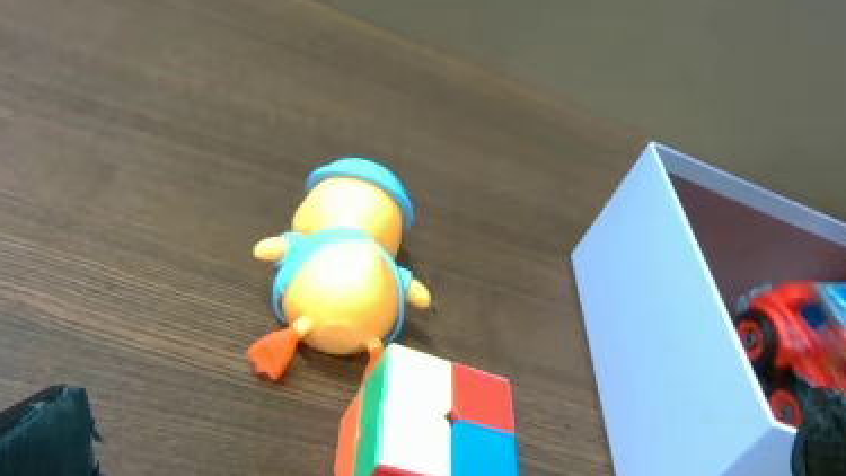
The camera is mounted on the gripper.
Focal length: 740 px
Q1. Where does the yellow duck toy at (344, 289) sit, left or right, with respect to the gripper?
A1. Left.

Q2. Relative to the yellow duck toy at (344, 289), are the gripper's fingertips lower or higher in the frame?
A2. Lower.

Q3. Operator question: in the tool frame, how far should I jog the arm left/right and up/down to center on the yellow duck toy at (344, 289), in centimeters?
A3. 4.1 cm left, then 10.0 cm down.

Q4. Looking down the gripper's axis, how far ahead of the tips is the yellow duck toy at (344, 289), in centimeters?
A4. 16.8 cm.

